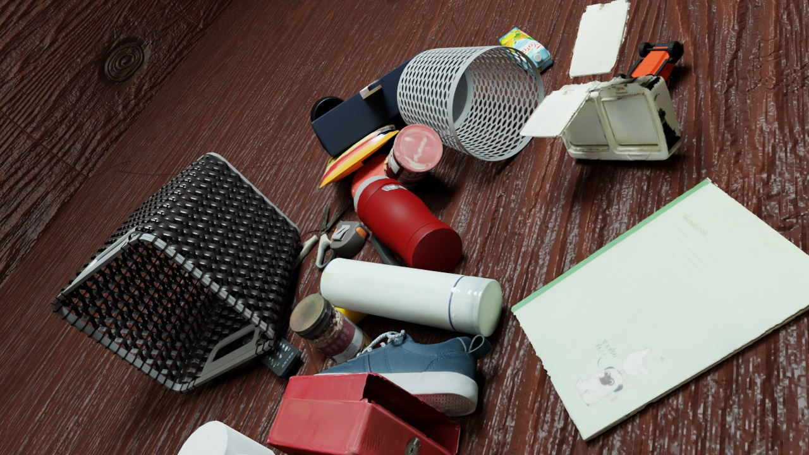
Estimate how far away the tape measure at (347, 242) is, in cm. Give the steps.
Edge pixels: (331, 237), (368, 237)
Actual size across the line of sight ≈ 6.1 cm
Size in pixels = 368 - 331 = 37 px
Focal length ≈ 580 px
Depth = focal length * actual size / size in pixels = 580 * 6.1 / 37 = 95.6 cm
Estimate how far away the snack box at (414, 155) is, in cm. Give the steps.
Edge pixels: (429, 127), (397, 180)
Actual size across the line of sight ≈ 9.6 cm
Size in pixels = sqrt((429 - 397)^2 + (180 - 127)^2) = 62 px
Depth = focal length * actual size / size in pixels = 580 * 9.6 / 62 = 89.8 cm
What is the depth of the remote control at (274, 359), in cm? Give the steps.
Edge pixels: (248, 334), (292, 373)
Actual size across the line of sight ≈ 8.9 cm
Size in pixels = sqrt((292 - 248)^2 + (373 - 334)^2) = 59 px
Depth = focal length * actual size / size in pixels = 580 * 8.9 / 59 = 87.5 cm
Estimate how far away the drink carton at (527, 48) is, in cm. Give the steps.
Edge pixels: (506, 34), (551, 65)
Actual size across the line of sight ≈ 9.2 cm
Size in pixels = sqrt((551 - 506)^2 + (65 - 34)^2) = 55 px
Depth = focal length * actual size / size in pixels = 580 * 9.2 / 55 = 97.0 cm
